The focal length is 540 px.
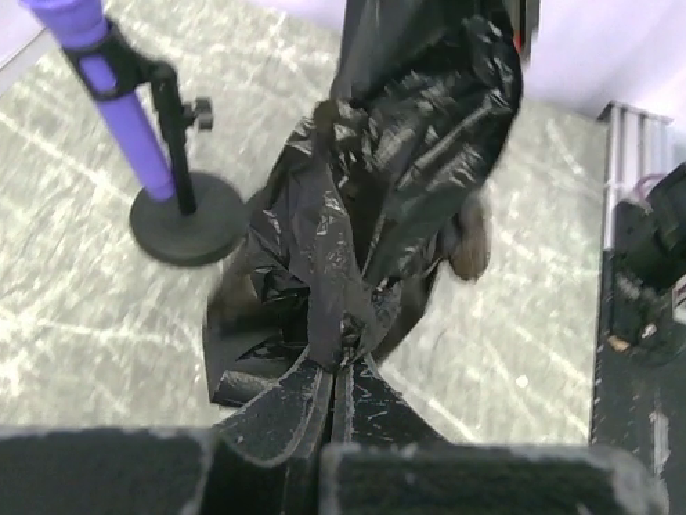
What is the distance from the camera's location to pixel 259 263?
0.516 feet

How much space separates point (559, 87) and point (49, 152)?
671 millimetres

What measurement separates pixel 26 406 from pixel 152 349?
4.18 inches

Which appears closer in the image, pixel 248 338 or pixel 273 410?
pixel 273 410

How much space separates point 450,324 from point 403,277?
409mm

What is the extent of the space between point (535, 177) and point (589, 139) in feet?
0.41

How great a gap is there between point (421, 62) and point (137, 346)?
0.39 meters

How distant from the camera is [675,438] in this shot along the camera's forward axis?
0.50 m

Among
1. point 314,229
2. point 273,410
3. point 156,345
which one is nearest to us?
point 273,410

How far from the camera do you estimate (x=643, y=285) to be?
58.3cm

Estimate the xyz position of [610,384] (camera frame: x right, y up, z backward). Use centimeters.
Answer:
(26.9, -12.7, -52.8)

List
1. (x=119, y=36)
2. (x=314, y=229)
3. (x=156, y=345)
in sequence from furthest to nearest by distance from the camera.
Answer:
1. (x=156, y=345)
2. (x=119, y=36)
3. (x=314, y=229)

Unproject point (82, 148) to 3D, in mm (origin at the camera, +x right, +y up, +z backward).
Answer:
(-282, 117, -598)

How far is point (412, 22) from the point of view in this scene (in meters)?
0.19

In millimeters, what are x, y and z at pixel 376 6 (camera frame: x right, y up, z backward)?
(12, 91, -198)

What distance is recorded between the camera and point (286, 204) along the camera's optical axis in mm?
155

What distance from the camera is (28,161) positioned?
0.58 metres

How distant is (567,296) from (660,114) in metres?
0.38

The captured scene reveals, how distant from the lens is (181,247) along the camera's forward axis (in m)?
0.53

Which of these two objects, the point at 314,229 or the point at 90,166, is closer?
the point at 314,229

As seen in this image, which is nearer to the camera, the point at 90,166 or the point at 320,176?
the point at 320,176

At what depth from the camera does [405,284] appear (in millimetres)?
149

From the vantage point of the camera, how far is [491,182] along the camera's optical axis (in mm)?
659
